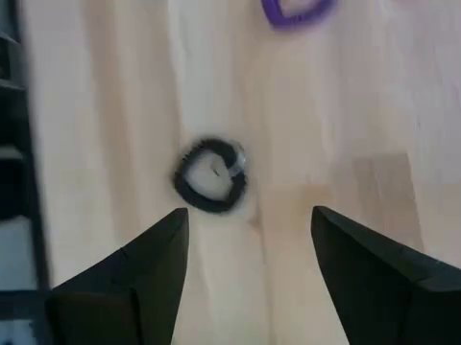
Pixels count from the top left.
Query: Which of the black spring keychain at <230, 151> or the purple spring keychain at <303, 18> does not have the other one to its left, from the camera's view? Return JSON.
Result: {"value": "the black spring keychain"}
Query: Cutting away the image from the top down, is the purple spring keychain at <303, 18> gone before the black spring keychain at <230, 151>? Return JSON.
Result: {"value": "yes"}
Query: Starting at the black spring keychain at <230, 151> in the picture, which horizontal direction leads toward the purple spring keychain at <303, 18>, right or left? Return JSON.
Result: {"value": "right"}
